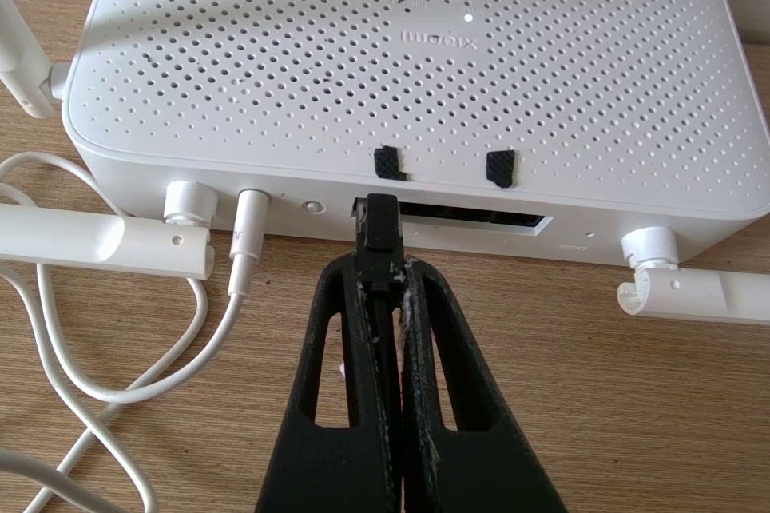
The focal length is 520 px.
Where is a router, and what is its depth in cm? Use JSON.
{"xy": [423, 96], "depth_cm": 14.2}
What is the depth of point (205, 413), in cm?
14.2
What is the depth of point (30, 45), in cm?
13.5
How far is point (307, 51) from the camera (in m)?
0.143
